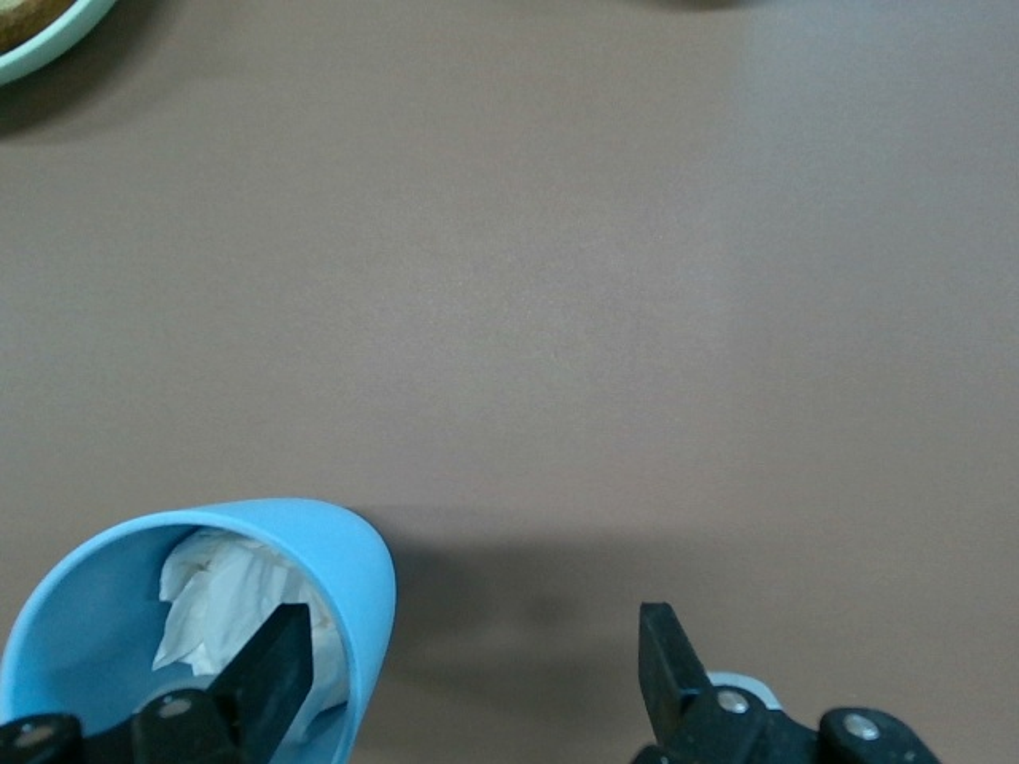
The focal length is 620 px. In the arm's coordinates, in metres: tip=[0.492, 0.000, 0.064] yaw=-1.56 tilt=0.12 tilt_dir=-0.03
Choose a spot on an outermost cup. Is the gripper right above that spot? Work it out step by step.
Outermost cup: pixel (86, 632)
Where the gripper would land: (487, 555)
Gap right in the image: about -0.099 m
Gap up in the image: about 0.001 m
Image right, in the arm's axes = (cos(yaw), sin(yaw)) = (cos(-1.56), sin(-1.56)) = (0.011, -1.000)
Image up, in the arm's axes = (-sin(yaw), cos(yaw)) = (1.000, 0.011)
Move = gap right * image right + gap up * image up = -0.099 * (0.011, -1.000) + 0.001 * (1.000, 0.011) = (0.000, 0.099) m
Goal = tip + move = (0.492, 0.000) + (0.000, 0.099) = (0.492, 0.099) m
Length of the move = sqrt(0.000^2 + 0.099^2) = 0.099 m
Lined up (within 0.02 m)? 0.099 >= 0.02, so no
